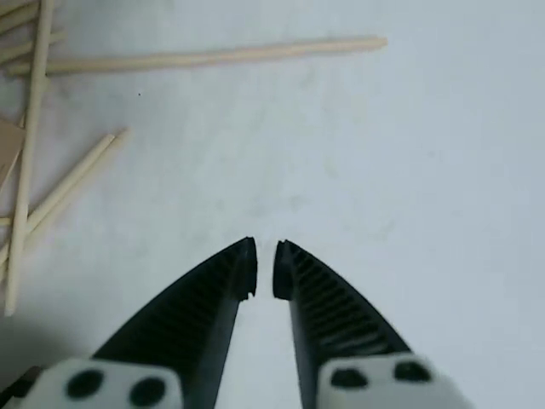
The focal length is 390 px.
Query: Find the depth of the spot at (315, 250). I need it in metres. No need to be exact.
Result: Looks like 0.23 m.
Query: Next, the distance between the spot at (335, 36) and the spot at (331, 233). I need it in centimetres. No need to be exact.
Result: Somewhere around 11 cm.
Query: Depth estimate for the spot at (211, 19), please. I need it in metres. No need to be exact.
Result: The camera is 0.20 m from the spot at (211, 19).
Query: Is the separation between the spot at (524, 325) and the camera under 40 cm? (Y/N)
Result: Y
